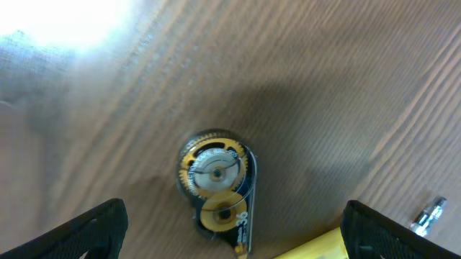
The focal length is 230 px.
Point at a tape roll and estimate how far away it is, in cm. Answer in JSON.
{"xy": [218, 220], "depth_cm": 14.7}
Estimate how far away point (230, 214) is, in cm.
14.7
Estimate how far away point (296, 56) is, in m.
0.142
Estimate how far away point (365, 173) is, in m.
0.186
